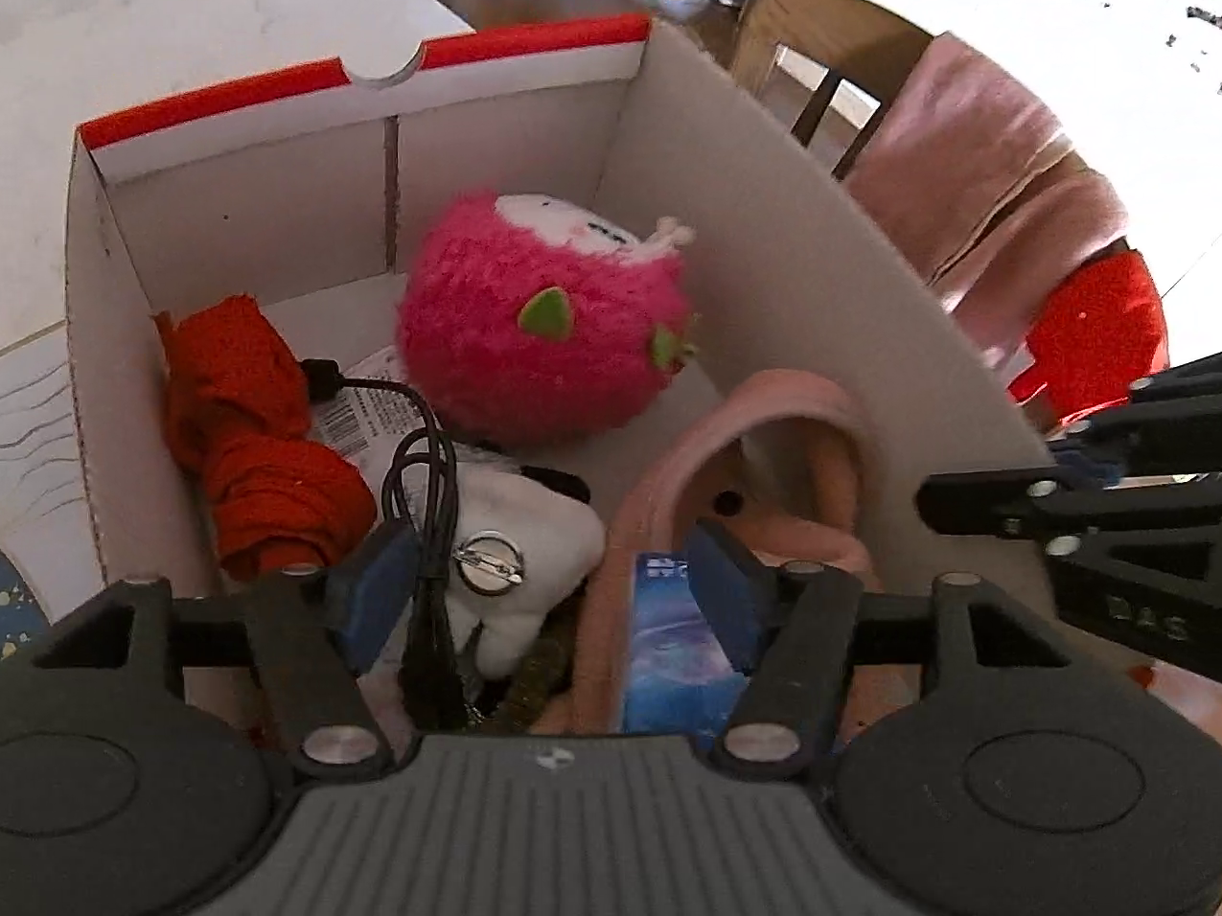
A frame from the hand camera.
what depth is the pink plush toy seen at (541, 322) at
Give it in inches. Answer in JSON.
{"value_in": 7.8}
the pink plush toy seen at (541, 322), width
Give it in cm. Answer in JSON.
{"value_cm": 9.1}
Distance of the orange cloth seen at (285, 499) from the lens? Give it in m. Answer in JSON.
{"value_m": 0.183}
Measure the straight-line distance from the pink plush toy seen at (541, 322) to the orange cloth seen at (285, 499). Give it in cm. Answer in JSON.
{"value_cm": 8.6}
